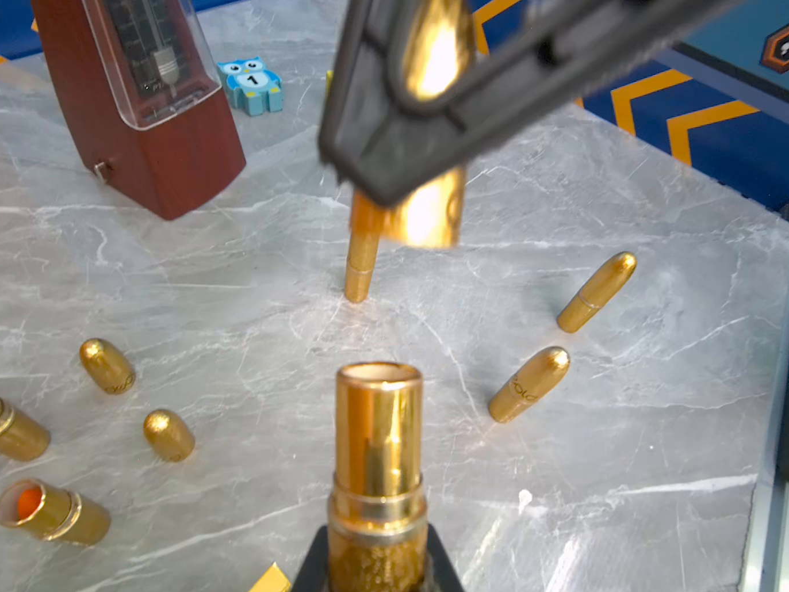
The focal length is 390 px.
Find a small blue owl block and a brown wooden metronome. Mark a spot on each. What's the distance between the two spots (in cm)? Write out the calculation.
Small blue owl block: at (253, 85), depth ≈ 38.8 cm
Brown wooden metronome: at (126, 52), depth ≈ 23.8 cm
Gap in the image plane ≈ 7.3 cm
Depth gap = 38.8 - 23.8 = 15.0 cm
Distance = sqrt(gap in the image plane^2 + depth gap^2) = sqrt(7.3^2 + 15.0^2) = 16.7 cm
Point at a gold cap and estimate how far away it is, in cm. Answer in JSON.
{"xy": [536, 378], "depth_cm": 21.4}
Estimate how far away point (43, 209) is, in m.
0.291
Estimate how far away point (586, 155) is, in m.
0.450
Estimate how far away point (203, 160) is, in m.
0.301
